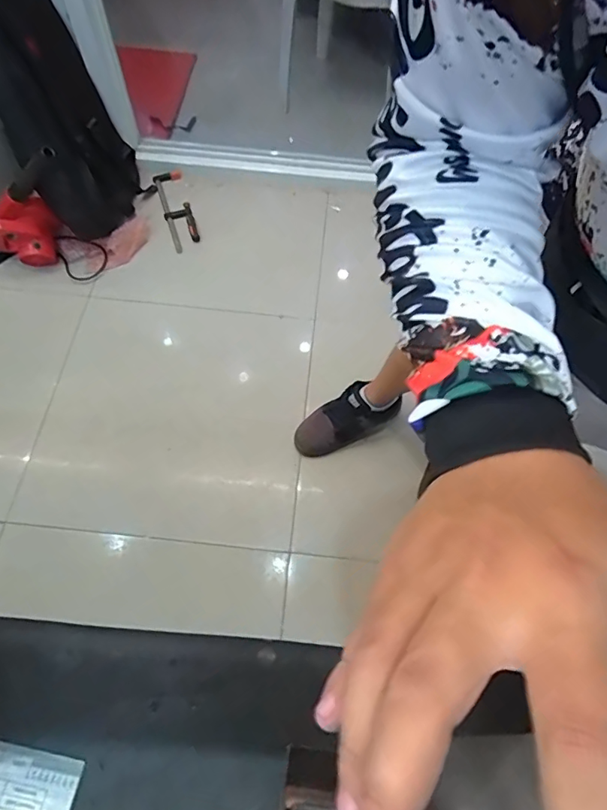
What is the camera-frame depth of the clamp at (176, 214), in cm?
145.9
